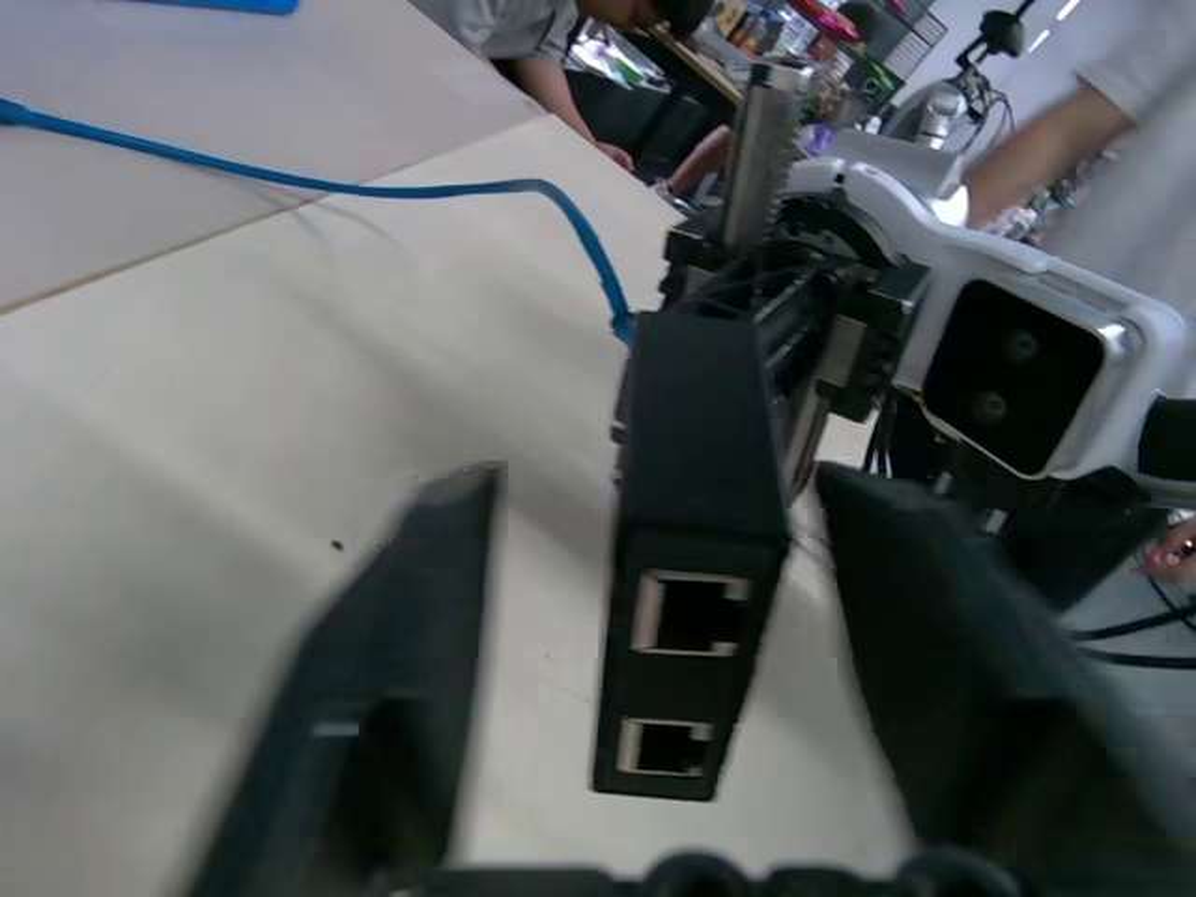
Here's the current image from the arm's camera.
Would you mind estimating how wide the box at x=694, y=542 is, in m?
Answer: 0.018 m
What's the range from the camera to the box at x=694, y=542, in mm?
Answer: 79 mm
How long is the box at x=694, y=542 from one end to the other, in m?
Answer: 0.069 m
